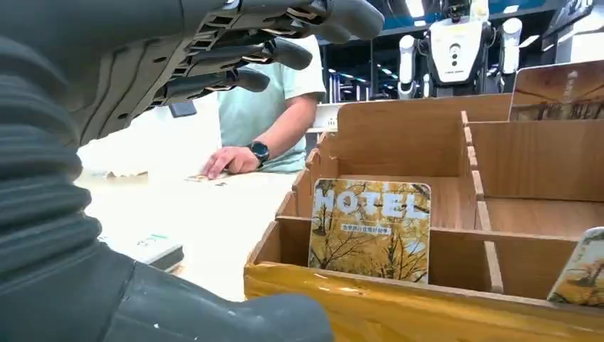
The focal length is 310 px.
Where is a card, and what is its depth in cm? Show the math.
Position in the image: (370, 234)
Endpoints: (311, 226), (429, 233)
Apparent span = sqrt((429 - 311)**2 + (233 - 226)**2) = 118 px
Physical span ~ 5.5 cm
Distance = focal length * physical span / apparent span = 310 * 5.5 / 118 = 14.4 cm
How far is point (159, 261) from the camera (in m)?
0.262
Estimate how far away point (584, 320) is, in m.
0.096
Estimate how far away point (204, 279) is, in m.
0.262
